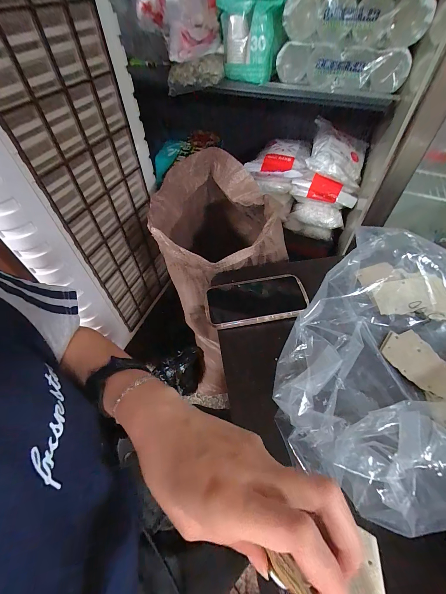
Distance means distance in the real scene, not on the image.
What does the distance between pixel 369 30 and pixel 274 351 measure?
68.0 cm

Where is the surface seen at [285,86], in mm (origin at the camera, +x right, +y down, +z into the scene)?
(152, -512, 619)

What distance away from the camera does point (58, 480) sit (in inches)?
6.57

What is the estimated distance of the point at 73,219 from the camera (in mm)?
524

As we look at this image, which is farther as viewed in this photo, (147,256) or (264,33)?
(147,256)

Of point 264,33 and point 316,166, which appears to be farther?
point 316,166

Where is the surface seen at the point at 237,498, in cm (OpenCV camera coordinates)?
(0.8, 10.5, 13.0)

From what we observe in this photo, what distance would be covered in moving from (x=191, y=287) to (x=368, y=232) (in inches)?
14.02

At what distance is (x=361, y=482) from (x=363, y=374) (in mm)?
122

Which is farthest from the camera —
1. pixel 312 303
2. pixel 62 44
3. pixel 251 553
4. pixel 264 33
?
pixel 264 33

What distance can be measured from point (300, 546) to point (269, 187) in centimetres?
83.8

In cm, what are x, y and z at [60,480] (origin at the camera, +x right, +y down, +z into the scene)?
(-10.7, 12.1, 16.8)

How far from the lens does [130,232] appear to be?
0.686 meters

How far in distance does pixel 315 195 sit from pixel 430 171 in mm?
283

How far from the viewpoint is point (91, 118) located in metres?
0.509

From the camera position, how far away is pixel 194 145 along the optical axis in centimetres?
91.6

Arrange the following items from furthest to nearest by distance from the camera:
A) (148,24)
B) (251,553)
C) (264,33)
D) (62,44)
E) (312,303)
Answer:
(148,24)
(264,33)
(62,44)
(312,303)
(251,553)

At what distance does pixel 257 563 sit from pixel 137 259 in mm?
712

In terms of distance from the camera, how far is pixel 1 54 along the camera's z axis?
35.3 centimetres

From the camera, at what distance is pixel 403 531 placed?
0.711 ft

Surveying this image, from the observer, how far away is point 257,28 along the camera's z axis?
57.0 cm

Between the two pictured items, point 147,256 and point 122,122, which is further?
point 147,256

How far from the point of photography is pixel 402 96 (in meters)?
0.562
